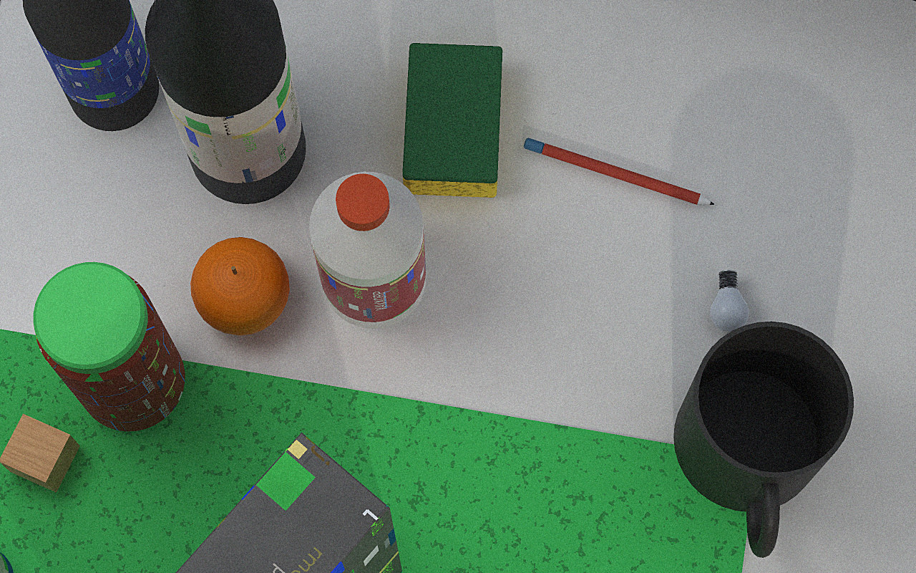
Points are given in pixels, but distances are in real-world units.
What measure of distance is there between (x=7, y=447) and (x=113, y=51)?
24.7cm

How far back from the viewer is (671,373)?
122.0cm

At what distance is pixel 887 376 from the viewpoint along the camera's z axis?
1.219 metres

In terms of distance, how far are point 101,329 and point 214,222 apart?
0.641ft

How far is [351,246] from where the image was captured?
43.86 inches

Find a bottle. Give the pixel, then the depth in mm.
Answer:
(369, 248), 1114 mm

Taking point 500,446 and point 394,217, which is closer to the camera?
point 394,217

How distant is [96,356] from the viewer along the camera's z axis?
1066 mm

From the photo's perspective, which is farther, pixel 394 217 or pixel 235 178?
pixel 235 178

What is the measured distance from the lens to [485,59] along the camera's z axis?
4.088ft

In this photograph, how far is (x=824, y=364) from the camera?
1132 mm

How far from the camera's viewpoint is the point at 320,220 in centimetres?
112.7

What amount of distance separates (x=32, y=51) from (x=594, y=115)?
37.4 cm

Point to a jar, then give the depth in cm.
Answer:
(109, 346), 106.7 cm

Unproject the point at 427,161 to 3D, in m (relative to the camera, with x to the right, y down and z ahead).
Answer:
(-0.019, -0.079, 1.226)

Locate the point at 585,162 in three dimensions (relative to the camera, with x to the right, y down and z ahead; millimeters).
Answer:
(83, -80, 1254)

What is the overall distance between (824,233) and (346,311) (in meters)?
0.312

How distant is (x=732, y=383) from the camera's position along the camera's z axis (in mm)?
1213

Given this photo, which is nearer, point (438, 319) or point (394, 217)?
point (394, 217)
